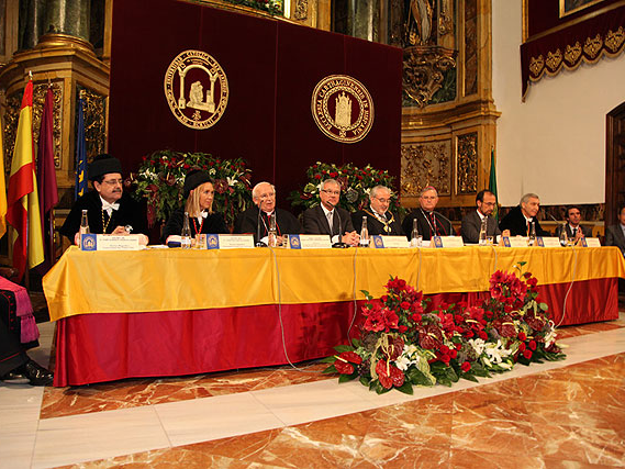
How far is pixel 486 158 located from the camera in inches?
347

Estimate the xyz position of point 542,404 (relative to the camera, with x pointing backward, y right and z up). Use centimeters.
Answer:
(-257, 117, -86)

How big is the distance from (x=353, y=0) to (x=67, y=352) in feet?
26.4

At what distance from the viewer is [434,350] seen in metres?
2.94

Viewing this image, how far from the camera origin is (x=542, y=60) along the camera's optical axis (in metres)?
8.05

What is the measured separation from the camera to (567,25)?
7.70m

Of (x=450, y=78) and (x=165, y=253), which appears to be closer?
(x=165, y=253)

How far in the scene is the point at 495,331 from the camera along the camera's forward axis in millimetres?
3206

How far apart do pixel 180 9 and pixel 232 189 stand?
207cm

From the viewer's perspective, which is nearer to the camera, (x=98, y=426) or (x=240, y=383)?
(x=98, y=426)

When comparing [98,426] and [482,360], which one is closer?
[98,426]

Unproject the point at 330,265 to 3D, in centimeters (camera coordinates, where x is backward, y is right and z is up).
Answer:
(-327, 11, -20)

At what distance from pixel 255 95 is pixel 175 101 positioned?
964mm

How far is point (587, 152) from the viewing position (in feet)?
24.6

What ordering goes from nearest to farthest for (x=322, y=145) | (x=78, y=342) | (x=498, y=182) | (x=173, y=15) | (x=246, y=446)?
(x=246, y=446)
(x=78, y=342)
(x=173, y=15)
(x=322, y=145)
(x=498, y=182)

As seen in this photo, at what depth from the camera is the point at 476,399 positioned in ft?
8.75

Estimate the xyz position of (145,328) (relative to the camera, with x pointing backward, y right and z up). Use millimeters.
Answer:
(-2859, -934, -529)

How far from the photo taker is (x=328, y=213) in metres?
4.61

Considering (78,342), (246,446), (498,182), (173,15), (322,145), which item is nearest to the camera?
(246,446)

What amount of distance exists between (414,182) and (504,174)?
174cm

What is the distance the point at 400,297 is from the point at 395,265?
1.93ft

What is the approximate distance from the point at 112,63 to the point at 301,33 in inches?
89.3

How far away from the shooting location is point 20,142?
14.9 feet
